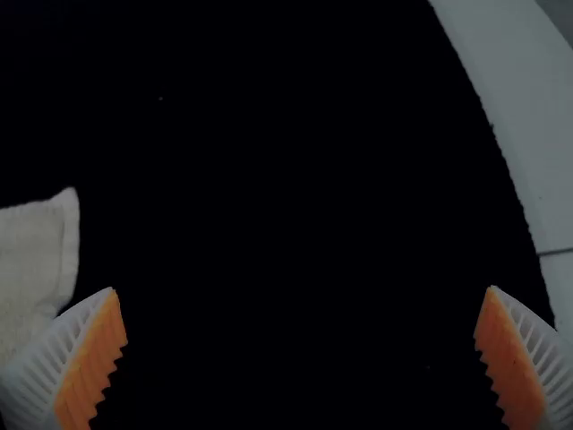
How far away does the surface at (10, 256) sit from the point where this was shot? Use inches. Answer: 11 in
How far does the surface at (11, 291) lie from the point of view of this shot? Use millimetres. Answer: 263 mm
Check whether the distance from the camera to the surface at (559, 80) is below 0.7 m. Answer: yes
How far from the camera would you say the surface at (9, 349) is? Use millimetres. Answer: 242 mm
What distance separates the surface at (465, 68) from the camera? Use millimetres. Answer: 413 mm
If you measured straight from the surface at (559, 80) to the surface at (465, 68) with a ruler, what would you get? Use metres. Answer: 0.12 m
